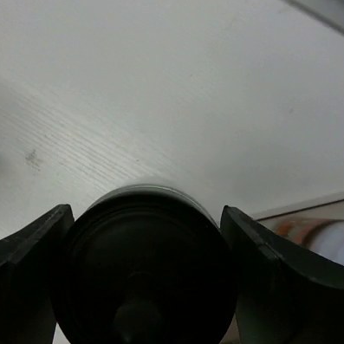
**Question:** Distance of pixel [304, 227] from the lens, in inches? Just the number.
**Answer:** 9.9

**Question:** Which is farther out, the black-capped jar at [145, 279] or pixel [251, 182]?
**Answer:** pixel [251, 182]

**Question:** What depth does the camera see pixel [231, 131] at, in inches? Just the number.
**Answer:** 12.5

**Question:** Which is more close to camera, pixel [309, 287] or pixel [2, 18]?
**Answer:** pixel [309, 287]

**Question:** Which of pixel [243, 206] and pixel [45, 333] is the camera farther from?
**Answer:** pixel [243, 206]

